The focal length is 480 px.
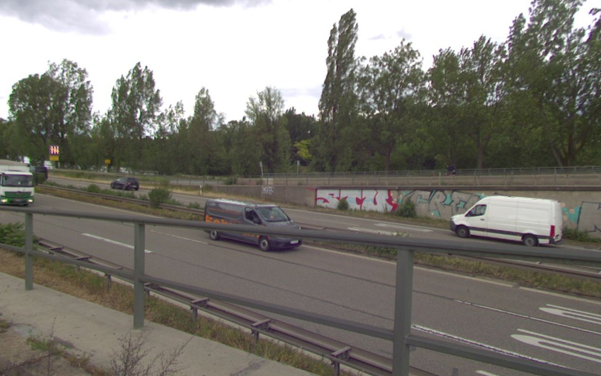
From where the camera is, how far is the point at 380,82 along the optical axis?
145 ft

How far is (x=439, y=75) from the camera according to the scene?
137 ft

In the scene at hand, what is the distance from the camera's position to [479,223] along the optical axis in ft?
92.0

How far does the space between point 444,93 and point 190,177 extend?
1725 inches

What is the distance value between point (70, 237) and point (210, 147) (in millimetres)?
49643

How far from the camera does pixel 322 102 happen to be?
57.1 metres

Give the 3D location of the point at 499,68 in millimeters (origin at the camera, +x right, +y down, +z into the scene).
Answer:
(15053, -8809, 36536)

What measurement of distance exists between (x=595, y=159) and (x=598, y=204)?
16915 millimetres

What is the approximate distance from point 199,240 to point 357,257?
7.97 meters

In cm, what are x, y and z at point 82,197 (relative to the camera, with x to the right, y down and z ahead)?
(-1842, 78, 3949)

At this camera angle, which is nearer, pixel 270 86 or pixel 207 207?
pixel 207 207

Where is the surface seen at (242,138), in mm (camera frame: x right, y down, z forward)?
(-8504, -6974, 68521)

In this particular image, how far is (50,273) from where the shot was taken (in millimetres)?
15077

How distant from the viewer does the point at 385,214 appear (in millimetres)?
37449

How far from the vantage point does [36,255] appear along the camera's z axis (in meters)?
16.3

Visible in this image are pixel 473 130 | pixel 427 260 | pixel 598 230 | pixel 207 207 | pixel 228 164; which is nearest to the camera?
pixel 427 260

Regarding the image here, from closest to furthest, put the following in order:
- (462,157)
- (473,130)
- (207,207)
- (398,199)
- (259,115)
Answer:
(207,207) → (398,199) → (473,130) → (462,157) → (259,115)

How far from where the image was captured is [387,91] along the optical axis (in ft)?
150

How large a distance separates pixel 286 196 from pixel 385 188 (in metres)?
10.5

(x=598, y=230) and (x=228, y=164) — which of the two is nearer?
(x=598, y=230)

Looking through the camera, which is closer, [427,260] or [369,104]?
[427,260]

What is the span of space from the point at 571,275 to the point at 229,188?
37.0m

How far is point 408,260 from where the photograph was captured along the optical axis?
2015 centimetres
